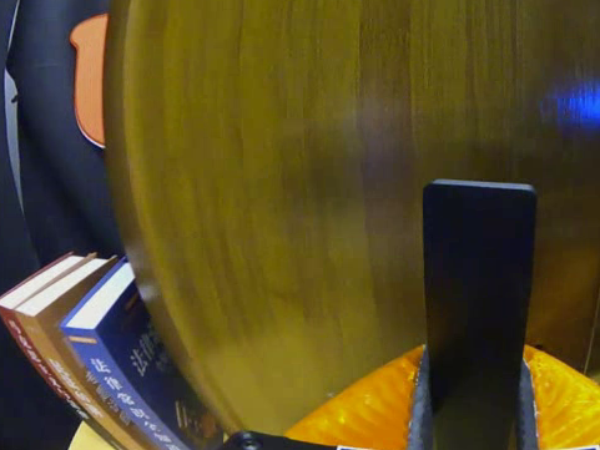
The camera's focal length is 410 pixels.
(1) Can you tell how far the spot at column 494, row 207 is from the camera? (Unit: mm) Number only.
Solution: 84
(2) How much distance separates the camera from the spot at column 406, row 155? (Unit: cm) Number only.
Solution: 14.0
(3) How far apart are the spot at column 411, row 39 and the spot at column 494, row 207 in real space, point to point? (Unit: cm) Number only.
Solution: 7.8
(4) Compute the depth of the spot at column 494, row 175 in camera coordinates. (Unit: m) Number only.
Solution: 0.128
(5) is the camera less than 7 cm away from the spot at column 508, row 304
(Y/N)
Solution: N
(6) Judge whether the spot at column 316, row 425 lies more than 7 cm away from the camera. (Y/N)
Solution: Y
